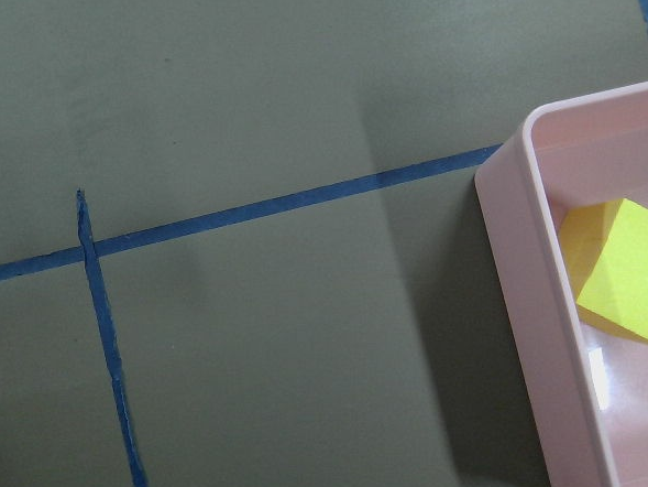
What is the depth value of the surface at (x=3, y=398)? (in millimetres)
~327 mm.
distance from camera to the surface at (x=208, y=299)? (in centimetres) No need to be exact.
~33 cm.
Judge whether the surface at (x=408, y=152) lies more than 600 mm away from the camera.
No.
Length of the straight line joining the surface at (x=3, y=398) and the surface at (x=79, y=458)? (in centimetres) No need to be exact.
~6 cm.
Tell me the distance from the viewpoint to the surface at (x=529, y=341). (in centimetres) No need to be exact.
~30 cm.
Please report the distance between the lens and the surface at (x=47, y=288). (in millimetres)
~330 mm.
